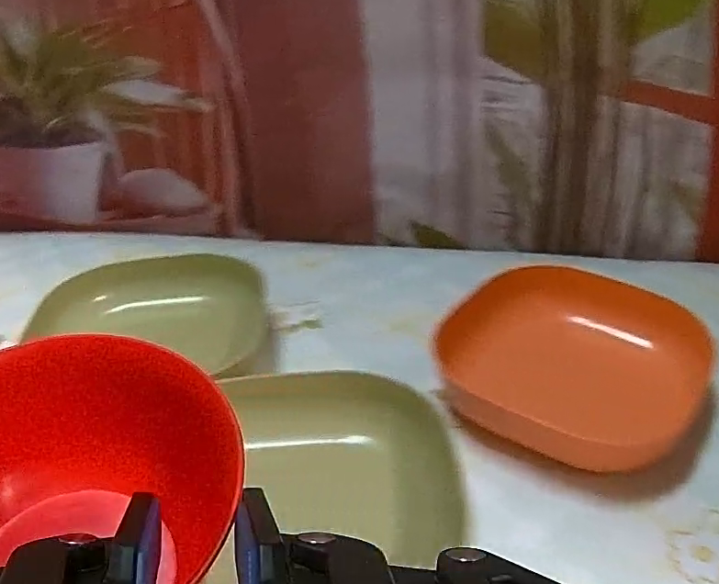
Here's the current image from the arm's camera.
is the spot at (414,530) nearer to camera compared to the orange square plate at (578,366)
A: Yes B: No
A
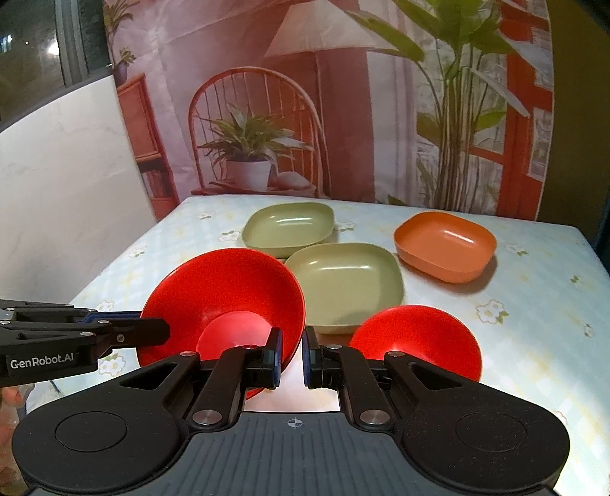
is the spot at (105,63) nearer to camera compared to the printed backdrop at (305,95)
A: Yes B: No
B
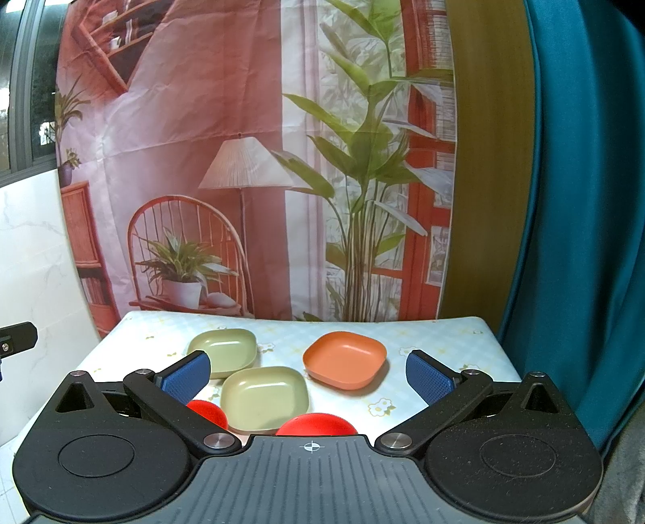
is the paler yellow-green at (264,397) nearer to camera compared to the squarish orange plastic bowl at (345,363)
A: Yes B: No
A
